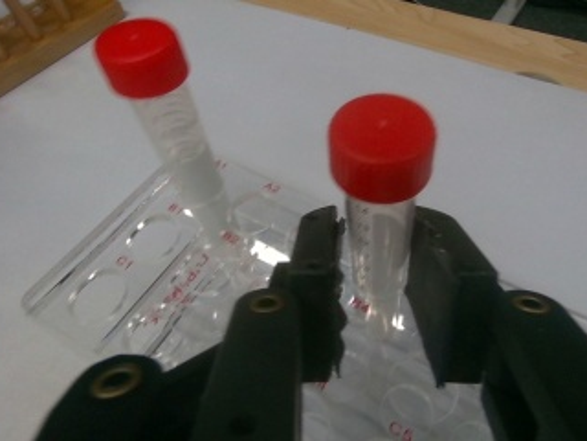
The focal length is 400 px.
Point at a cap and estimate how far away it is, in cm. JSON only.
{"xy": [382, 129], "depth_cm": 6.2}
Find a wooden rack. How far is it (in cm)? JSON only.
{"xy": [8, 50], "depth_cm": 30.1}
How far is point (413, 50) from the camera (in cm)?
30.5
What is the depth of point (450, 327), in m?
0.07
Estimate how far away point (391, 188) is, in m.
0.06
